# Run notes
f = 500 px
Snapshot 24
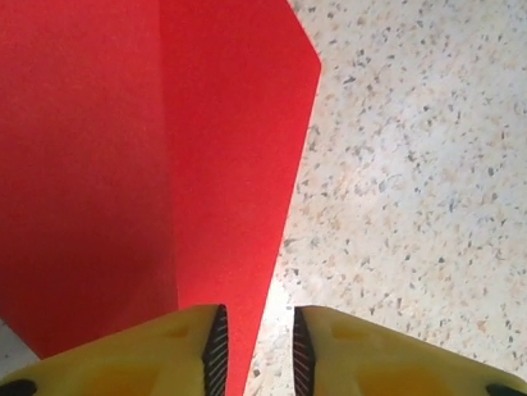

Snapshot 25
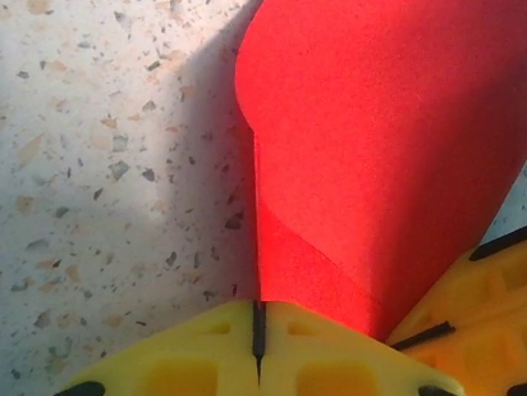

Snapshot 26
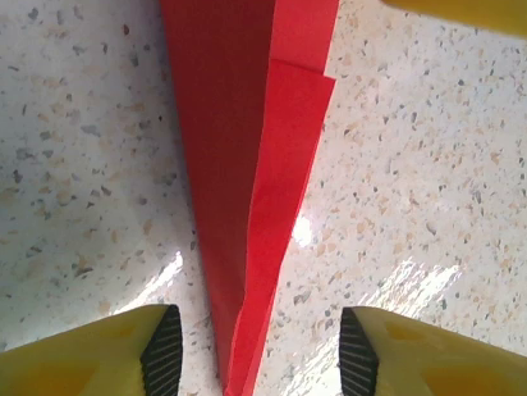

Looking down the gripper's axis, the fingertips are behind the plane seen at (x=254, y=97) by 2.5 centimeters.
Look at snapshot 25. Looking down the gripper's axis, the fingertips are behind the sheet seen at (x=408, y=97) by 5.1 centimeters.
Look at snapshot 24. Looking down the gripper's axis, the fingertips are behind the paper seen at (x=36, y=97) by 4.0 centimeters.
